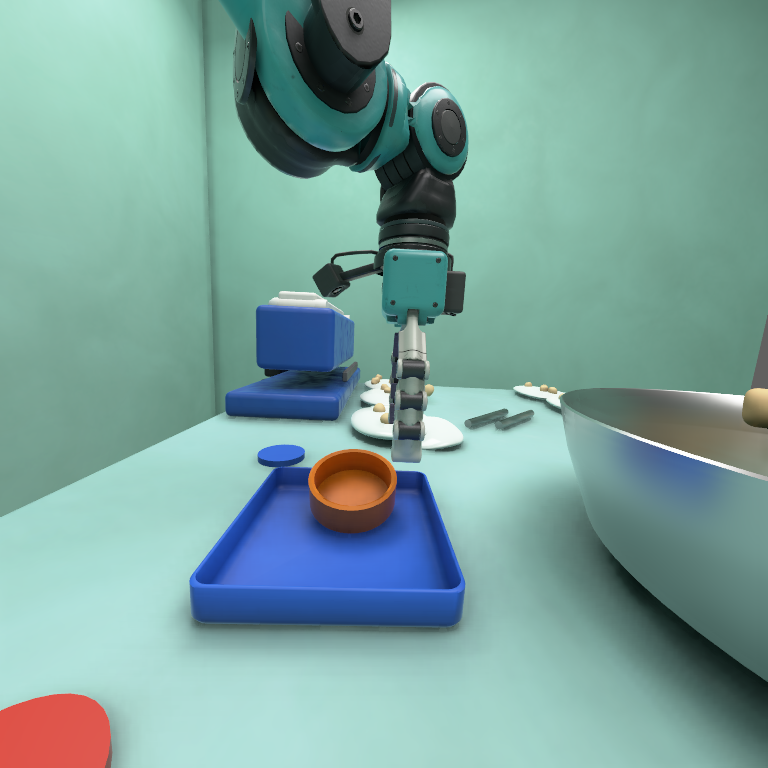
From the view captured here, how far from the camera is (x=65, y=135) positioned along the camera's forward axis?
78.0 centimetres

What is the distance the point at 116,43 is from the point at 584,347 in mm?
2058

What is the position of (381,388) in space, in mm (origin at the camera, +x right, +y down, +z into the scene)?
(-7, 12, 827)

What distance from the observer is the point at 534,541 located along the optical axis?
10.37 inches

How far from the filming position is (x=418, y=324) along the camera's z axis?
0.257m

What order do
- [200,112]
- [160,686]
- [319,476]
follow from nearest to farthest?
[160,686] → [319,476] → [200,112]

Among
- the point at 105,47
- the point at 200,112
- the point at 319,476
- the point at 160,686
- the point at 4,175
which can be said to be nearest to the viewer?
the point at 160,686

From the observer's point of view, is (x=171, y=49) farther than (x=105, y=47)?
Yes

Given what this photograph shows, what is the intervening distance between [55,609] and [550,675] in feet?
0.913

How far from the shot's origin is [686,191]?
1.415 m

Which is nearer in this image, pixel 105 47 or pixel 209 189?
pixel 105 47

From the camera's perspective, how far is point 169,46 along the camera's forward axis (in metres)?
1.123

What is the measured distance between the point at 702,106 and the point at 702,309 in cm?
88.9

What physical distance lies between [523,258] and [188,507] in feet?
5.267

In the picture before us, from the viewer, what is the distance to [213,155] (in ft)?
4.534

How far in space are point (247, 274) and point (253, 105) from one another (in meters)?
1.427

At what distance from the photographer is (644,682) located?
0.511ft

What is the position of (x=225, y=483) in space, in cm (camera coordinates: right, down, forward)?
(-17.4, 10.9, 33.7)

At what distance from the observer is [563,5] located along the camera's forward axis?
130.3 cm

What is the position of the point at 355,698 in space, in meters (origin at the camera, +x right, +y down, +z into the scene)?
(-0.013, 0.146, 0.143)

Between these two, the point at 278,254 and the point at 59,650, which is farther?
the point at 278,254

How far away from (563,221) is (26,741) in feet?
6.111

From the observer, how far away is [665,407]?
0.362m
